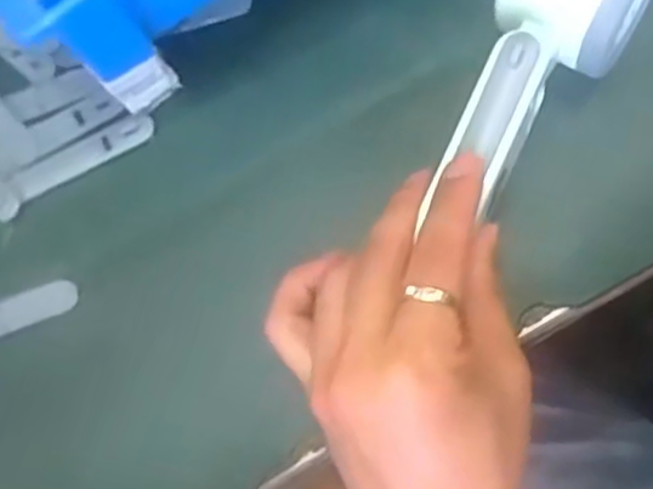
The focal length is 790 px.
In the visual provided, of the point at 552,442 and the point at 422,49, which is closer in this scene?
the point at 422,49

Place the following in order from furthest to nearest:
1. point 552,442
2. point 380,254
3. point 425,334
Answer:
point 552,442 → point 380,254 → point 425,334

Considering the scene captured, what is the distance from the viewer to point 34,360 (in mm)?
353

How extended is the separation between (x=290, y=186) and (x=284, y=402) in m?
0.097

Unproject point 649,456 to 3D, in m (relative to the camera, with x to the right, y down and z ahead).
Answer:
(0.218, 0.143, 0.500)

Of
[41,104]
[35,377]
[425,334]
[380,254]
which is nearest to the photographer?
[425,334]

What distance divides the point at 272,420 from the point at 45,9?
0.586ft

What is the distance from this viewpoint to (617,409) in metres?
0.548

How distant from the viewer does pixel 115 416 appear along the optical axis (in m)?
0.343

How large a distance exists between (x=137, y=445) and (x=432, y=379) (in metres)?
0.148

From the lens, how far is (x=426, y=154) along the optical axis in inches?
14.40

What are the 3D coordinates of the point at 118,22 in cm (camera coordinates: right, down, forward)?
(-8.1, -8.7, 33.4)

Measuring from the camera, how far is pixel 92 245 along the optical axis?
366 mm

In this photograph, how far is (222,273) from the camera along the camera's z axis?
357 millimetres

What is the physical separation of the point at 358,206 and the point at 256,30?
9.8cm

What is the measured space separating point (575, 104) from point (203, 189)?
0.564ft

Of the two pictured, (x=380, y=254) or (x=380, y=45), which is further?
(x=380, y=45)

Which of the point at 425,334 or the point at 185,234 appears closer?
the point at 425,334

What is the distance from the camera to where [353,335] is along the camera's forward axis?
0.904ft

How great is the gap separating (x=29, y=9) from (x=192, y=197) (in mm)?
99

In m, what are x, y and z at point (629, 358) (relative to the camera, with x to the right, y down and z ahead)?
(0.259, 0.097, 0.644)

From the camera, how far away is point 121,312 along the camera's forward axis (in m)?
0.357

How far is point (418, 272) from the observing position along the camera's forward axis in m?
0.274
